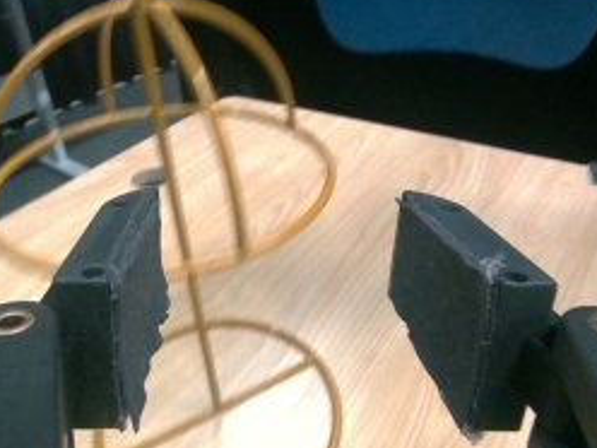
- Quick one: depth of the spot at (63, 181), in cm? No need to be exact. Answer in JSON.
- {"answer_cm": 183}
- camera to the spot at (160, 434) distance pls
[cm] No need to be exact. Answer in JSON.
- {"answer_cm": 32}
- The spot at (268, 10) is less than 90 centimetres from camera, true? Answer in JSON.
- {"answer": false}
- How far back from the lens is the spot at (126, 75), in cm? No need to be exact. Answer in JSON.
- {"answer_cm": 262}
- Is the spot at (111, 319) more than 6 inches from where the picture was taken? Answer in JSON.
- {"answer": false}
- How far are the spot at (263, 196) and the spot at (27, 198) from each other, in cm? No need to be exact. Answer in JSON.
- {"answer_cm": 148}
